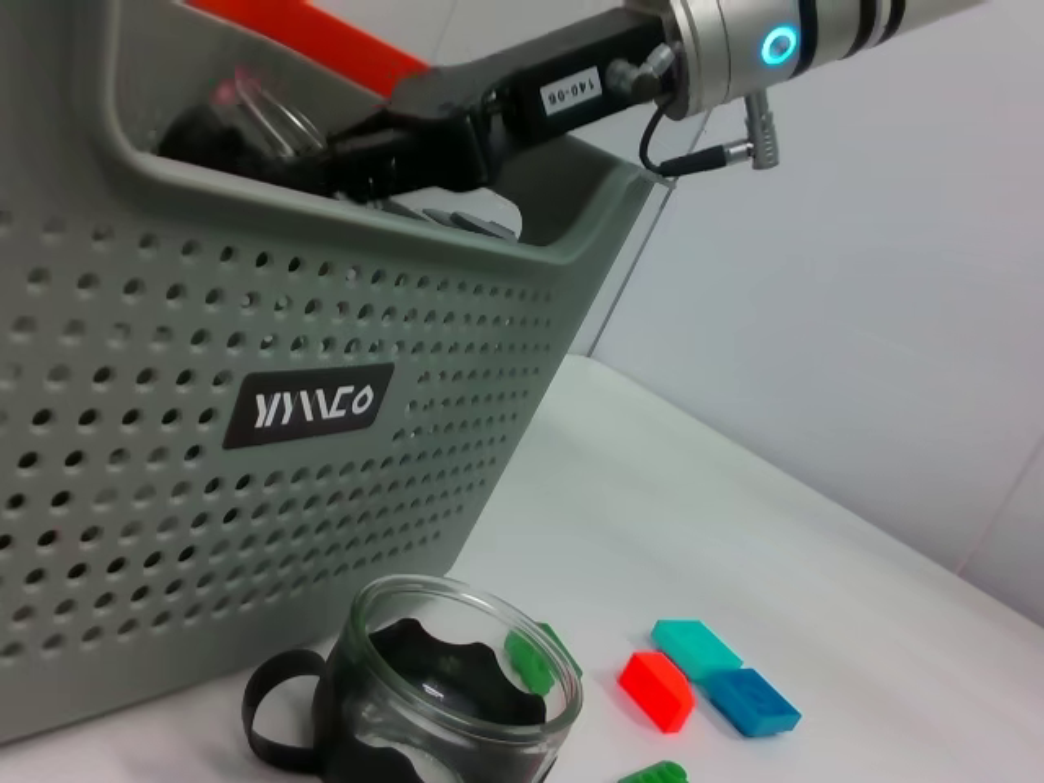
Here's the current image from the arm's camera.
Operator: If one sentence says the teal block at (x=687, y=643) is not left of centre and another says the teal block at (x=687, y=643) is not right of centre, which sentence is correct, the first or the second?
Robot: the first
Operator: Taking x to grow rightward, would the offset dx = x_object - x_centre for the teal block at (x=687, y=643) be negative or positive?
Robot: positive
